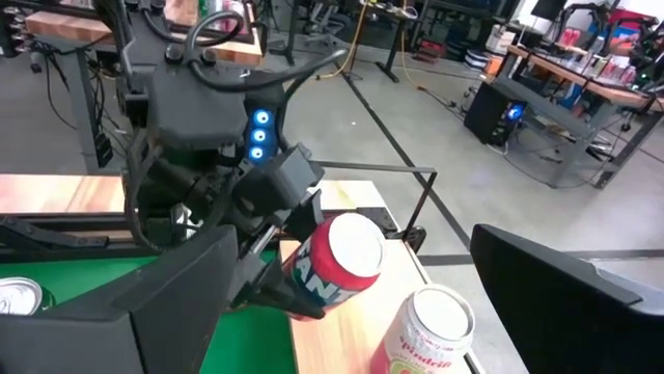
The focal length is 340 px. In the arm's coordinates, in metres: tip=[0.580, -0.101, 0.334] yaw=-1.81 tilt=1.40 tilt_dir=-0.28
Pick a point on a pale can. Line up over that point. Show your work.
Pale can: pixel (431, 331)
Going straight down, the gripper lands: below the picture
Error right in the picture ~ 0.102 m
Error up in the picture ~ 0.087 m
Picture right, in the arm's axes = (cos(yaw), sin(yaw)) = (cos(-1.81), sin(-1.81)) = (-0.237, -0.972)
Picture up, in the arm's axes = (-sin(yaw), cos(yaw)) = (0.972, -0.237)
Move = error right * picture right + error up * picture up = 0.102 * (-0.237, -0.972) + 0.087 * (0.972, -0.237) = (0.060, -0.120) m
Goal = tip + move = (0.580, -0.101) + (0.060, -0.120) = (0.640, -0.221) m
Distance to move = sqrt(0.060**2 + (-0.120)**2) = 0.134 m
Lined up before moving (within 0.02 m)? 0.134 >= 0.02, so no
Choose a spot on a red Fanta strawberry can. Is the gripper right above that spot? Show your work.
Red Fanta strawberry can: pixel (334, 263)
Going straight down, the gripper lands: below the picture
Error right in the picture ~ 0.015 m
Error up in the picture ~ 0.103 m
Picture right, in the arm's axes = (cos(yaw), sin(yaw)) = (cos(-1.81), sin(-1.81)) = (-0.237, -0.972)
Picture up, in the arm's axes = (-sin(yaw), cos(yaw)) = (0.972, -0.237)
Move = error right * picture right + error up * picture up = 0.015 * (-0.237, -0.972) + 0.103 * (0.972, -0.237) = (0.097, -0.039) m
Goal = tip + move = (0.580, -0.101) + (0.097, -0.039) = (0.677, -0.140) m
Distance to move = sqrt(0.097**2 + (-0.039)**2) = 0.105 m
Lined up (within 0.02 m)? 0.105 >= 0.02, so no
